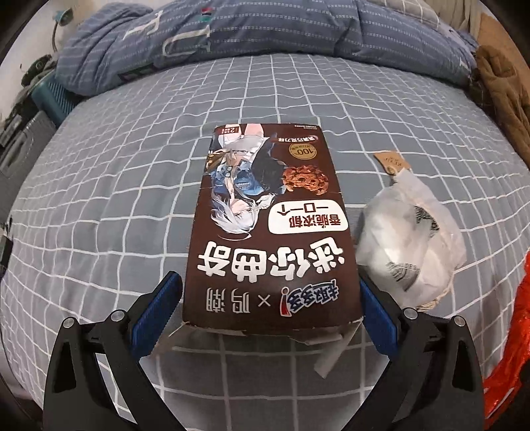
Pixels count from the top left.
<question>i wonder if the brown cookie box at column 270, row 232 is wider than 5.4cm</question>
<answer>Yes</answer>
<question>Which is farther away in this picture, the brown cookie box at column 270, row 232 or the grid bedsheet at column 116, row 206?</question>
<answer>The grid bedsheet</answer>
